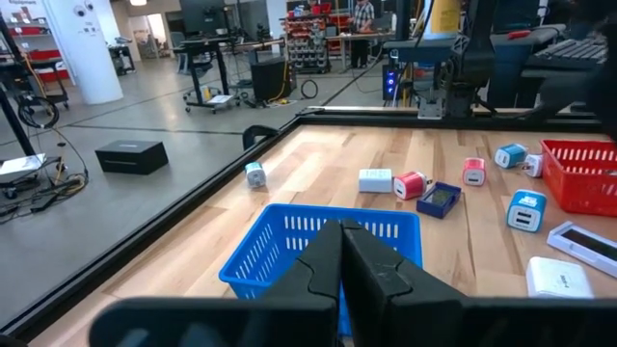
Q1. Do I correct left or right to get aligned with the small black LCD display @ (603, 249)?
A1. Right.

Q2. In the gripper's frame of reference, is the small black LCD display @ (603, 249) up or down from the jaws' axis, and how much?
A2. 11.1 cm down.

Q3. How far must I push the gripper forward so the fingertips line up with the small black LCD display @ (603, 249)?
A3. 15.9 cm.

